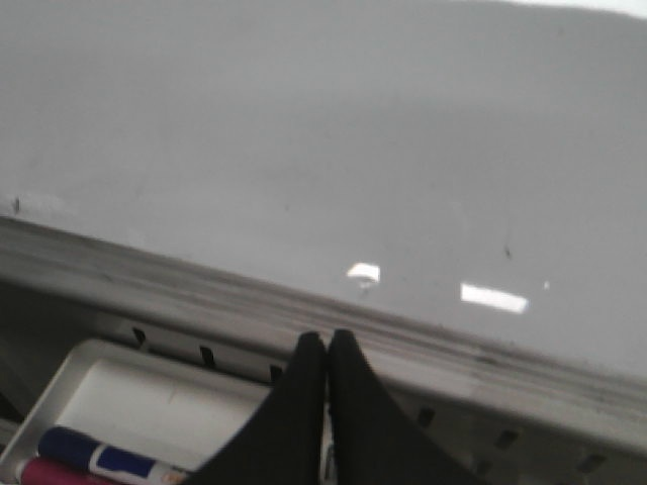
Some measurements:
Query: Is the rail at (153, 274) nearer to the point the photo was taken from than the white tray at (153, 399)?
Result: Yep.
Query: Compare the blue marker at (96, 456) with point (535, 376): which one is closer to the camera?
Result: Pretty sure it's point (535, 376).
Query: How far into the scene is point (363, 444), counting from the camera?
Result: I'd say 6.9 cm.
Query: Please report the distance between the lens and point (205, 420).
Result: Maybe 26.8 cm.
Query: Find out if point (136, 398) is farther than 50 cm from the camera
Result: Nope.
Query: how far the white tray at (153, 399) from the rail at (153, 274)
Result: Somewhere around 16.0 cm.
